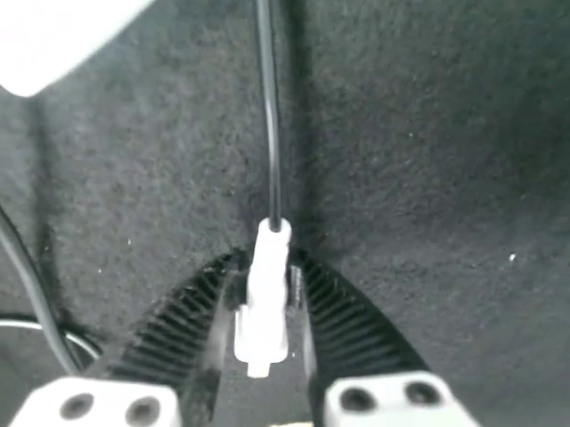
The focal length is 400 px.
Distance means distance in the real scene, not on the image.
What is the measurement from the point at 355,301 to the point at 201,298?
0.129 feet

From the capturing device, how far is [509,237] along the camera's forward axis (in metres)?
0.116

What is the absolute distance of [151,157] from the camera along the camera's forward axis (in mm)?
105

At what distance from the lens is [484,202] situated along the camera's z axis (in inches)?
4.31

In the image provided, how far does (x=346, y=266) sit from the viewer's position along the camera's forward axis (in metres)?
0.124

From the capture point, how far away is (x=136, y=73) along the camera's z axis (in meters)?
0.093

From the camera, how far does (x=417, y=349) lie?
5.75 inches

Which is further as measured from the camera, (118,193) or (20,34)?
(118,193)

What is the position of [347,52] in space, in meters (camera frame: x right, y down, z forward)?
(0.015, -0.034, 0.089)

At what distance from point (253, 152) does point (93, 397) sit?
63 millimetres

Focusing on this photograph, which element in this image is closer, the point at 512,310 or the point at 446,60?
the point at 446,60

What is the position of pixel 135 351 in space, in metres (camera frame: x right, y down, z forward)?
(-0.031, 0.031, 0.088)

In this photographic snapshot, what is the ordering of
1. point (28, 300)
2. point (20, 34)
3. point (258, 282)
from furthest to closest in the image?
1. point (28, 300)
2. point (258, 282)
3. point (20, 34)

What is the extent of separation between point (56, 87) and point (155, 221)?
4.2 cm

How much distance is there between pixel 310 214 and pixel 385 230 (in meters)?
0.022

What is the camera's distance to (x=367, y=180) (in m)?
0.107

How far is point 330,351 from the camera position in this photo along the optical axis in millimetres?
88

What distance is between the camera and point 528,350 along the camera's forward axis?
0.472ft

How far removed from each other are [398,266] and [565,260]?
0.048 m

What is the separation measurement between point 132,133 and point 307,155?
4.5 cm

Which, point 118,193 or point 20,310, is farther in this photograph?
point 20,310

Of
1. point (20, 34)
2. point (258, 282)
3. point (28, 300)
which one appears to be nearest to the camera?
point (20, 34)

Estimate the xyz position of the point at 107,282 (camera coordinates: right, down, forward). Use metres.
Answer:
(-0.056, 0.024, 0.132)
